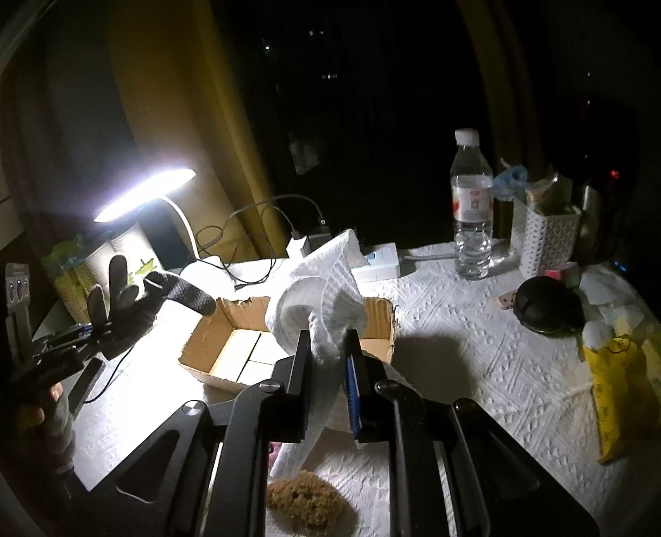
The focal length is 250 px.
For the log: distance between the desk at pixel (475, 372) and the surface at (230, 284)? 0.452 m
I'd like to know which is nearer the camera: the desk at pixel (475, 372) or the surface at (169, 226). the desk at pixel (475, 372)
Which of the surface at (529, 274) or the surface at (230, 284) is the shorter distance from the camera? the surface at (529, 274)
If I'm looking through this camera, how far away is the surface at (323, 455)? 0.208 m
Taking 0.051 m as the threshold, is the surface at (285, 460) beyond it from the camera? (yes/no) yes
Distance from camera to the surface at (225, 341) minus distance to the surface at (472, 160): what is it? 0.101 m
